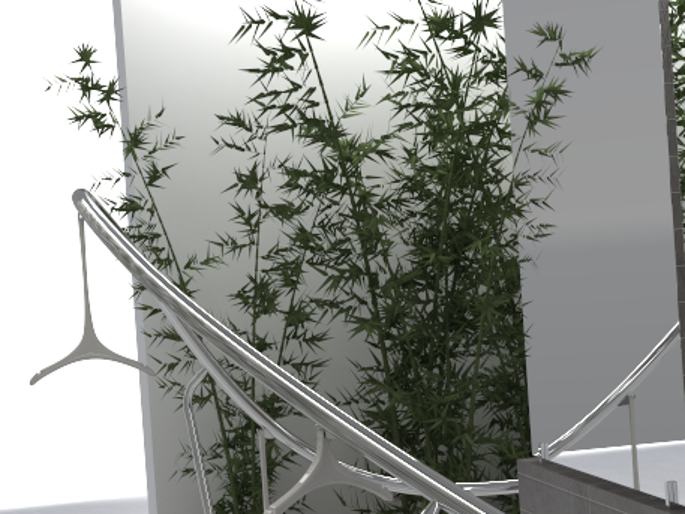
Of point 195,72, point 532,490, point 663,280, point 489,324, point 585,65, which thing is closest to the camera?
point 663,280

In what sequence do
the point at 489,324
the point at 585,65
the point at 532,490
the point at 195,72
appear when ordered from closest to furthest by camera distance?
the point at 585,65, the point at 532,490, the point at 489,324, the point at 195,72

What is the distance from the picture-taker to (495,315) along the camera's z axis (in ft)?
24.4

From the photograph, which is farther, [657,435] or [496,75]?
[496,75]

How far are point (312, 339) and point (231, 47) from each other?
183cm

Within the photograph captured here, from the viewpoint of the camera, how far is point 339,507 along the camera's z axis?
25.6 feet

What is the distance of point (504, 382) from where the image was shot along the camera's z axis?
7212 mm

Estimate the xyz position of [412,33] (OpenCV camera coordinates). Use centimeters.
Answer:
(37, -121, 732)

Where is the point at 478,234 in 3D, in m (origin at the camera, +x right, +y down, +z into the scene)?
(0.76, -0.13, 7.65)

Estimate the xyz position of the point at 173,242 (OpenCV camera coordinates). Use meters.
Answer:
(-0.97, -0.09, 7.56)

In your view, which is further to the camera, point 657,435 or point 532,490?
point 532,490

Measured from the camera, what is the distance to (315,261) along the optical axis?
7.78 m

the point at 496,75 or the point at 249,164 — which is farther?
the point at 249,164

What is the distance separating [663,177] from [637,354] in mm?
559

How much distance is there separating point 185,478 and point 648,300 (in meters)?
4.13

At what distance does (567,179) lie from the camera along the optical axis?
4.49 meters

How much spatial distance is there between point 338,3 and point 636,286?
4.16 meters

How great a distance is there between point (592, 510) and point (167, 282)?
168 centimetres

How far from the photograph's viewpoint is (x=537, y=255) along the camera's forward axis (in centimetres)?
476

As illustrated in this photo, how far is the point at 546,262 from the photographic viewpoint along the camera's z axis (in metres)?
4.70

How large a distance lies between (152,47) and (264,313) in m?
1.70

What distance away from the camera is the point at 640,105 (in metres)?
3.99

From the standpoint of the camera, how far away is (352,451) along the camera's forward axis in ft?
25.7
